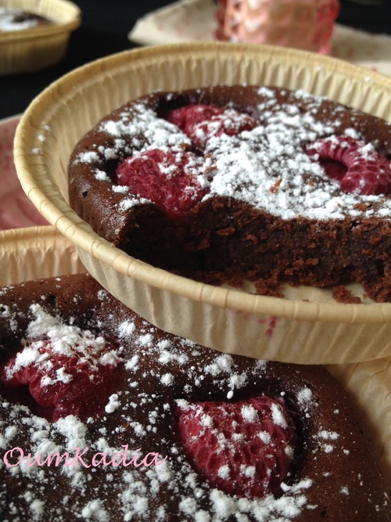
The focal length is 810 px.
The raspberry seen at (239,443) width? 0.019 m
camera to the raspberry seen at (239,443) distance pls 0.129 m
